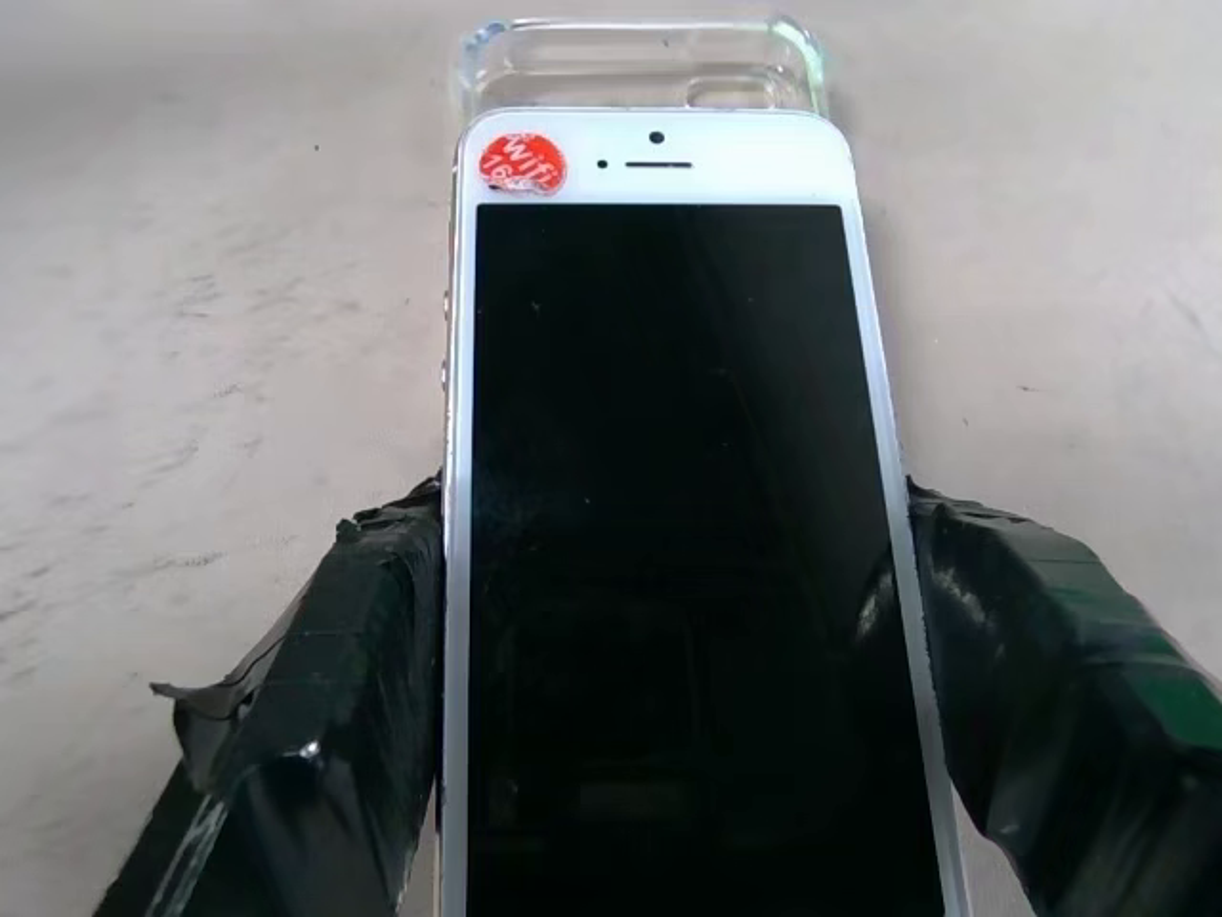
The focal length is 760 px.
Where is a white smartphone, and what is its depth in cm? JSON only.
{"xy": [676, 736], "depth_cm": 8.1}
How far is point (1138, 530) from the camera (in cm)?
10.7
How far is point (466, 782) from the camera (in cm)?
7.8
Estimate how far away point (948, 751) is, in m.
0.081
